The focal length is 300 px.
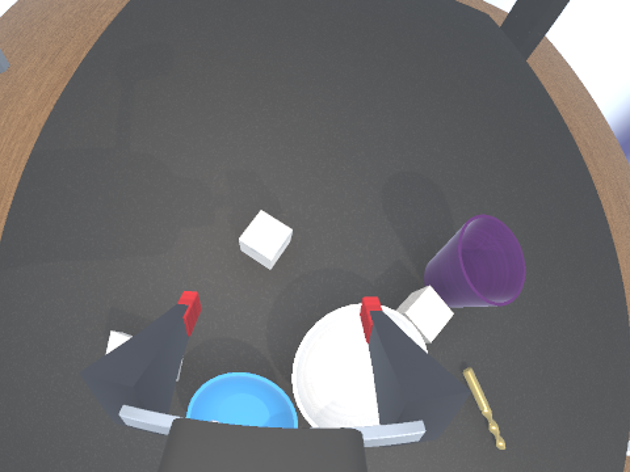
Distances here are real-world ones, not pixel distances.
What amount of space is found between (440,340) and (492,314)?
83mm

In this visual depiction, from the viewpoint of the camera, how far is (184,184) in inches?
11.64

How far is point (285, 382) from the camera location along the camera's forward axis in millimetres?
243

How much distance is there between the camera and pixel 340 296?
28.0 cm

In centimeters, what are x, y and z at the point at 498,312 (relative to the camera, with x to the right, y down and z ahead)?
(21.9, 9.1, 30.2)

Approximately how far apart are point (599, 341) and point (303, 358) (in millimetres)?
498

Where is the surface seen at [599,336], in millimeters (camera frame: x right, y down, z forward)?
(478, 166, 319)

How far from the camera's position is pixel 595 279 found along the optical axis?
0.356 meters

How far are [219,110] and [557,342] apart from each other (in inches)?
21.67

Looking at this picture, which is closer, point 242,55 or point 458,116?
point 242,55

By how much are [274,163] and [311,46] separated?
0.251 metres

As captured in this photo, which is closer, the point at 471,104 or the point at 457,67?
the point at 471,104

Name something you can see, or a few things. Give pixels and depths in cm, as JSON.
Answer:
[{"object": "cup", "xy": [482, 264], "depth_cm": 28.4}, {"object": "cube", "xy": [265, 239], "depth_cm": 25.3}, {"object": "bowl", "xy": [340, 370], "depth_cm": 25.1}]

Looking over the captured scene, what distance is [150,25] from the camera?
1.314ft

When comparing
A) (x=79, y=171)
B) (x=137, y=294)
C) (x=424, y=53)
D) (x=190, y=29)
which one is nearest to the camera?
(x=137, y=294)

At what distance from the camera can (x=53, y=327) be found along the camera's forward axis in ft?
0.700

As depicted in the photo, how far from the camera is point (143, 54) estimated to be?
0.366 metres

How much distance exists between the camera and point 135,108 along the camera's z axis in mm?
324
